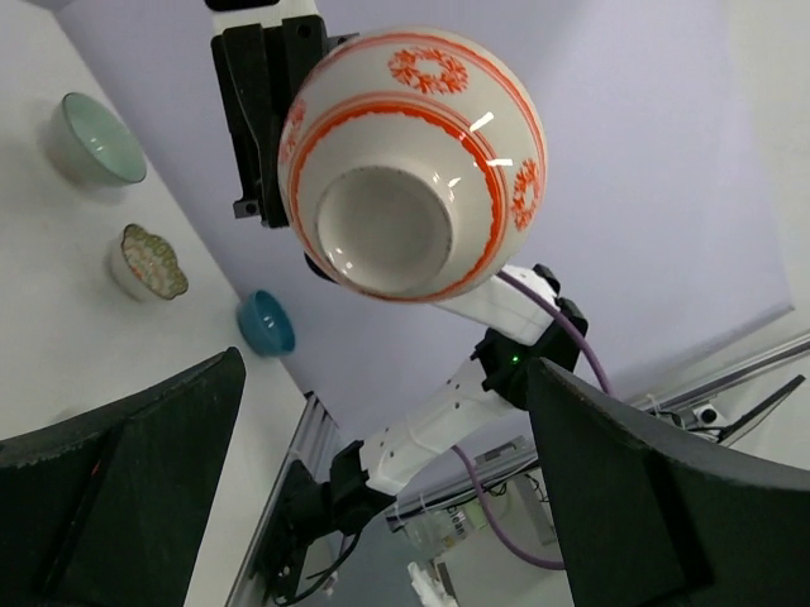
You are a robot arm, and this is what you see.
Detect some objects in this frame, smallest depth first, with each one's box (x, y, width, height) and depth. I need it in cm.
1. light green bowl: [53, 92, 94, 95], 59.2 cm
2. blue bowl: [237, 290, 59, 67], 82.8 cm
3. clear plastic container: [405, 506, 71, 53], 102.5 cm

